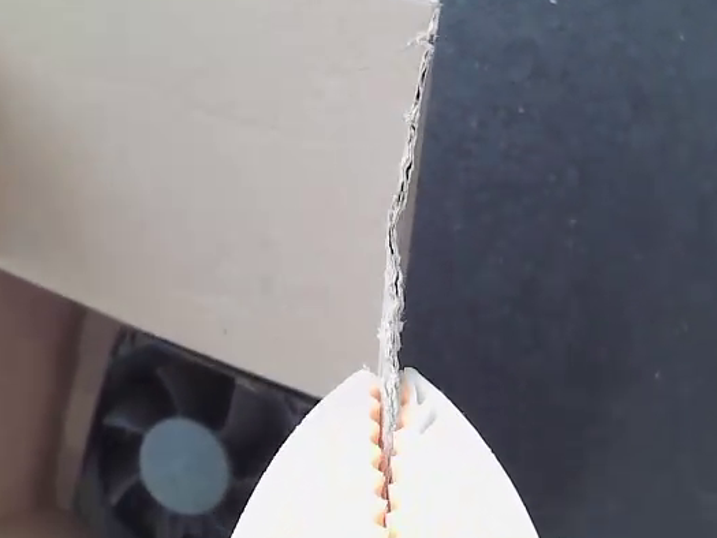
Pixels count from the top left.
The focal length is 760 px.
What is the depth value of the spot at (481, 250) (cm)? About 30.5 cm from the camera.
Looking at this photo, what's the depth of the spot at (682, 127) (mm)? 292 mm or so.
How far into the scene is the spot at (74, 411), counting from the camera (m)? I'd say 0.330 m.
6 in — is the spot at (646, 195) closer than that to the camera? No
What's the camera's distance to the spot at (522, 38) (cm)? 31.1 cm from the camera.
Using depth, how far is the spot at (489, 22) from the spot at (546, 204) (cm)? 8.6 cm
